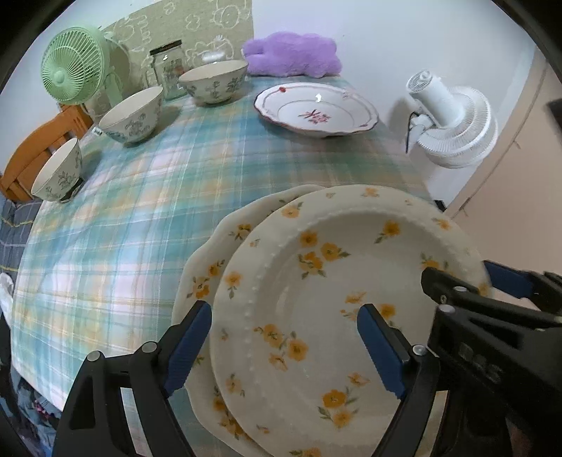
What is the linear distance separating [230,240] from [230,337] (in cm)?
6.8

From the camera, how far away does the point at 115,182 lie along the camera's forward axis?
0.234 meters

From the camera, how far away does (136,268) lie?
0.175 m

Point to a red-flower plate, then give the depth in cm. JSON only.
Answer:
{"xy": [317, 112], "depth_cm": 28.7}

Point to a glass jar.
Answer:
(170, 71)

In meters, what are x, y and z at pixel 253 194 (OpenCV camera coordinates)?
(-0.030, -0.051, 0.213)

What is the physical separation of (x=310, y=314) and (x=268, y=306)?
0.101ft

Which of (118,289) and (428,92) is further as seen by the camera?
(428,92)

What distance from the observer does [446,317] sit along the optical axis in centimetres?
6.1

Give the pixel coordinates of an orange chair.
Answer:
[31, 155]

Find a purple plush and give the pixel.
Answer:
[291,52]

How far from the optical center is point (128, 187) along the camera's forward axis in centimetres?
22.6

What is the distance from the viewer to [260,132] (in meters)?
0.267

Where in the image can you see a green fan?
(73, 74)

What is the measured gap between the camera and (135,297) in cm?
16.2

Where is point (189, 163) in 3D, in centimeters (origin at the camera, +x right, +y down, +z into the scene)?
(-11.8, -10.2, 24.0)

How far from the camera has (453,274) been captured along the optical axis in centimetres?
12.1

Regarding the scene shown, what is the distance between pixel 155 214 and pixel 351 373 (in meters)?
0.234

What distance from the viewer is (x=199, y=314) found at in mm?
97

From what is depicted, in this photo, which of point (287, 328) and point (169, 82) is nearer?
point (287, 328)

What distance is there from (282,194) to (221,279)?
8.1 cm

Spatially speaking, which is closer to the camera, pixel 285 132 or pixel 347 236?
pixel 347 236
